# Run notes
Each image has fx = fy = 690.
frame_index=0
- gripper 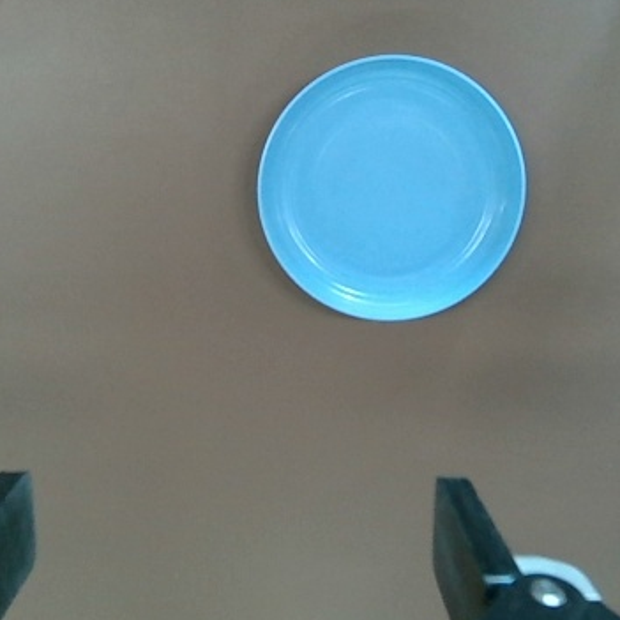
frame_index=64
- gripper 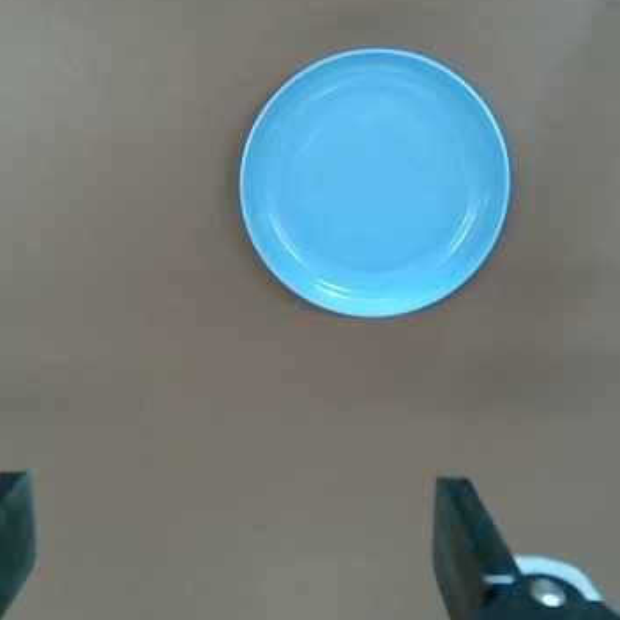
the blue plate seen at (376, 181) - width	20.3 centimeters
